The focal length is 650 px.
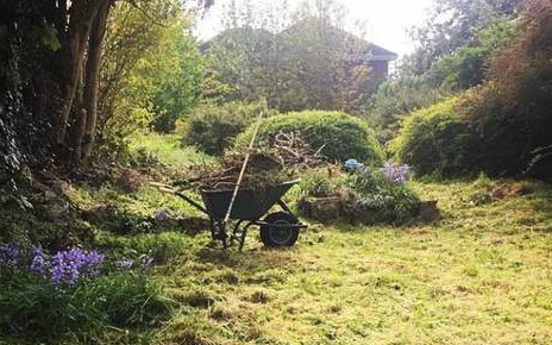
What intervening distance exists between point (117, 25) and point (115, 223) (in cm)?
387

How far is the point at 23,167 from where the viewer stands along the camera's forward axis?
19.5 feet

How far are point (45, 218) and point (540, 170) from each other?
7266 mm

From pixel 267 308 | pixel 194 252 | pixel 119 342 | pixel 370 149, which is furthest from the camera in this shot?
pixel 370 149

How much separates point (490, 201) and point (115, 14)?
5.85 m

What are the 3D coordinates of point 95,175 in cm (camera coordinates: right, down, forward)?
(-226, 4, 805)

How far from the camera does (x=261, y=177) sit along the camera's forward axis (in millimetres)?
6577

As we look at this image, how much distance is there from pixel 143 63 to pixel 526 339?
7087 mm

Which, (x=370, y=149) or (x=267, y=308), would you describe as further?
(x=370, y=149)

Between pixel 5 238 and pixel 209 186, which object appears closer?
pixel 5 238

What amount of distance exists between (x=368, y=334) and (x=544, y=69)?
6.26m

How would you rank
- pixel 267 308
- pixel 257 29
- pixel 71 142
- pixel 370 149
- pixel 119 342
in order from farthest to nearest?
pixel 257 29, pixel 370 149, pixel 71 142, pixel 267 308, pixel 119 342

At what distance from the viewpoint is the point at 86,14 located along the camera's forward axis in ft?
23.2

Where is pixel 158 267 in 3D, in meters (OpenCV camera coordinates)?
(-0.98, 0.79, 5.43)

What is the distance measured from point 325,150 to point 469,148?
2728mm

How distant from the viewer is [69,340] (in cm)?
361

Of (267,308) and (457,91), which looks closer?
(267,308)

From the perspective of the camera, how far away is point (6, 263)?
4172mm

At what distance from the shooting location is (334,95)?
1910 centimetres

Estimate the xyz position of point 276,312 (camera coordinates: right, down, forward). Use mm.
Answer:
(3, 952, 4458)

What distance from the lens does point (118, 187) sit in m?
8.16

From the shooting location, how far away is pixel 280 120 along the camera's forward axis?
538 inches

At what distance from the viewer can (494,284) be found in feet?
17.5
